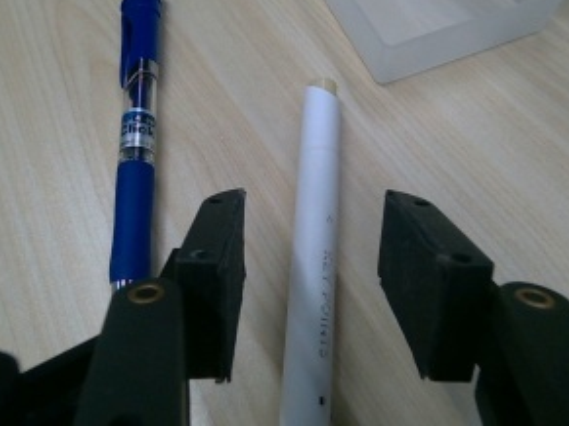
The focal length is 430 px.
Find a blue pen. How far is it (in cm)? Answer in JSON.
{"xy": [141, 0], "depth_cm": 16.8}
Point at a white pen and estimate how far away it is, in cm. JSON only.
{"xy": [307, 354], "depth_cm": 10.8}
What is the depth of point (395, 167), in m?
0.14
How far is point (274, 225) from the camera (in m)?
0.14
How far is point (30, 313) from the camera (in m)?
0.13
